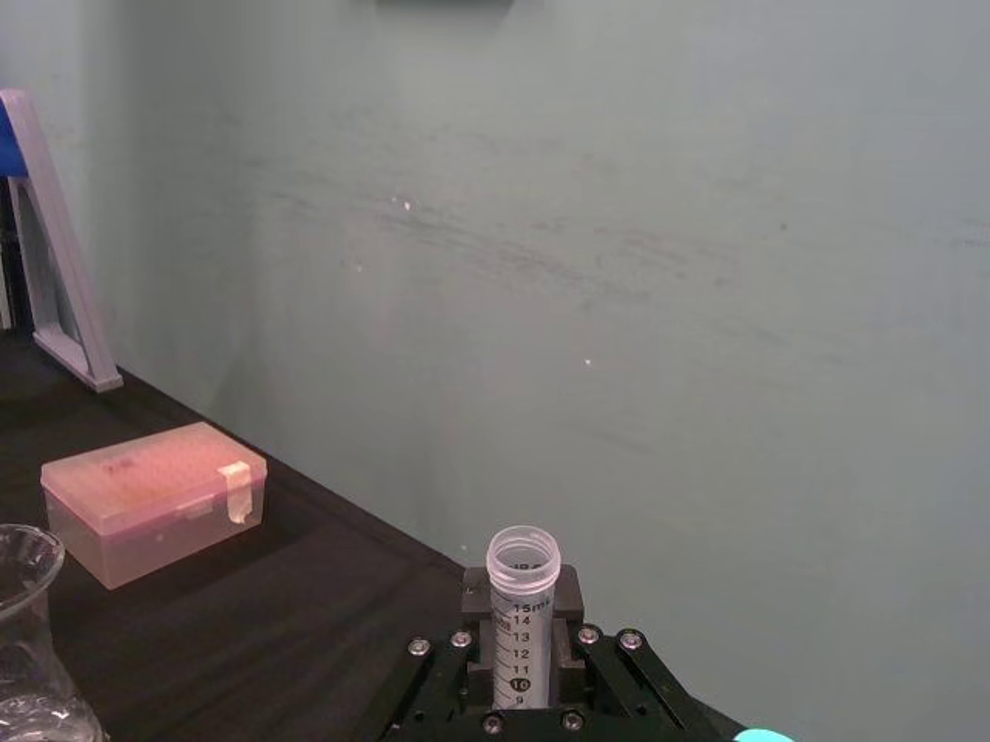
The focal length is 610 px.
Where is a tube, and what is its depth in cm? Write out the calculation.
Pixel: (520, 609)
Endpoints: (492, 617), (553, 617)
Apparent size = 553 - 492 = 61 px
Physical size ≈ 1.4 cm
Distance from the camera = focal length * physical size / apparent size = 610 * 1.4 / 61 = 14.0 cm
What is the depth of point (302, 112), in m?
0.901
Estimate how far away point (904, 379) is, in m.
0.568
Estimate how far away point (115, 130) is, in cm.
116.4
